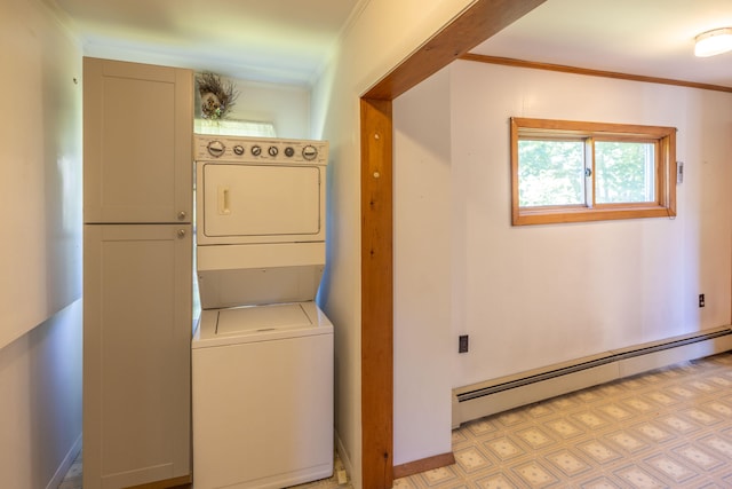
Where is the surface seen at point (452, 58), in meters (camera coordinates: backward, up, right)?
(-1.23, 0.60, 0.28)

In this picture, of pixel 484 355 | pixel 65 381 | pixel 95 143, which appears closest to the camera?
pixel 95 143

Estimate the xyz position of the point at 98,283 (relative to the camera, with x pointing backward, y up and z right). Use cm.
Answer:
(-167, -17, -118)

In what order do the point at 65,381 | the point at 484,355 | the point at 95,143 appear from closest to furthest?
the point at 95,143
the point at 65,381
the point at 484,355

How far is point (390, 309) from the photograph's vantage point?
1752 millimetres

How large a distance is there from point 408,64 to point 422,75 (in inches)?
5.2

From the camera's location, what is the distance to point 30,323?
1497mm

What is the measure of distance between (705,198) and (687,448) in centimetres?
224

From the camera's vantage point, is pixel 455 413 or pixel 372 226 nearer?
pixel 372 226

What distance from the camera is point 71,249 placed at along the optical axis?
1888 millimetres

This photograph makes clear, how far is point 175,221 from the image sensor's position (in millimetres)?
1751

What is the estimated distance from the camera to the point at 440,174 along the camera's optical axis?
1.86 metres

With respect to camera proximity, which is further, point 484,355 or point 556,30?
point 484,355

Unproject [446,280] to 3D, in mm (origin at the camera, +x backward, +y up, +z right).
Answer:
(-1892, -177, 403)

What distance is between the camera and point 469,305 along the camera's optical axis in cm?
240

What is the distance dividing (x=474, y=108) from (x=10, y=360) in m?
2.56

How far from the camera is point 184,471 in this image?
5.94 ft

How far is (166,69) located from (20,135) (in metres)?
0.62

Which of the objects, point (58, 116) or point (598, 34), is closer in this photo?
point (58, 116)

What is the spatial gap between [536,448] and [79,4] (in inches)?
122

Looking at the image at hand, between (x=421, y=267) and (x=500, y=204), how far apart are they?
37.1 inches

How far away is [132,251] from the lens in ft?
5.59

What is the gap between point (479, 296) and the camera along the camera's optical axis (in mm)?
2434
